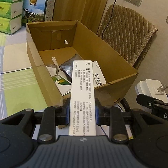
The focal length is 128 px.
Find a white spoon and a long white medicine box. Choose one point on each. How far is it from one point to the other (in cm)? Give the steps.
White spoon: at (55, 63), depth ≈ 46.3 cm
Long white medicine box: at (82, 91), depth ≈ 13.8 cm
Offset across the image ≈ 11.2 cm
Depth offset = 46.3 − 13.8 = 32.5 cm
Straight-line distance = √(offset across the image² + depth offset²) = √(11.2² + 32.5²) = 34.4 cm
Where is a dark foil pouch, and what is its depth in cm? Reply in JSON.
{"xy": [67, 68], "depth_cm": 40.0}
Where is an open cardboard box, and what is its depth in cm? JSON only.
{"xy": [119, 57], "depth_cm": 35.7}
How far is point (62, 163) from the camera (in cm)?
4.3
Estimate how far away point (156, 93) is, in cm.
20.0
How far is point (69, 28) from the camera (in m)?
0.500
